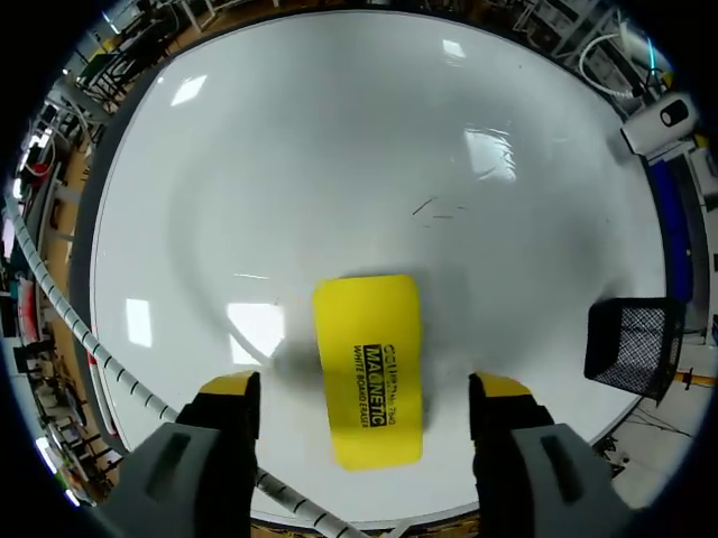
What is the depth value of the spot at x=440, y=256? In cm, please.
About 13.7 centimetres
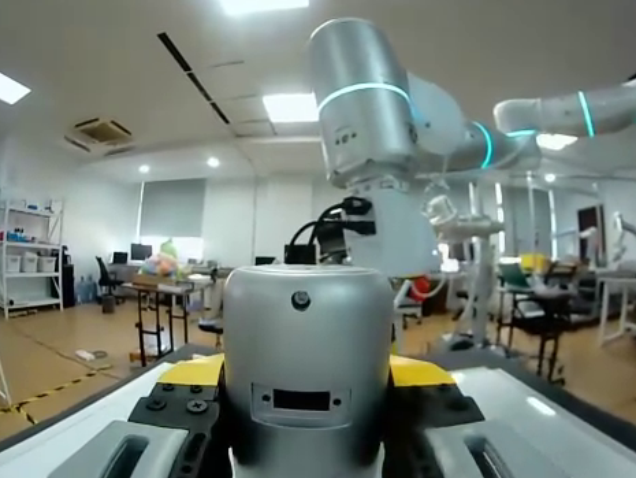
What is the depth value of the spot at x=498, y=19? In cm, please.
About 137.5 centimetres
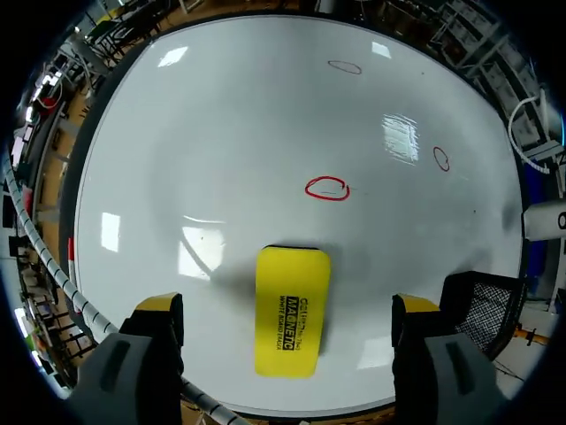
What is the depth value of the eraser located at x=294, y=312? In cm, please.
About 11.5 centimetres
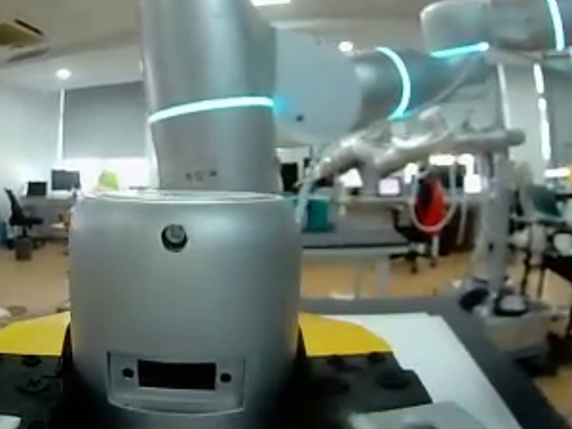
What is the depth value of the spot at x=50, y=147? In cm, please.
About 556.4 centimetres
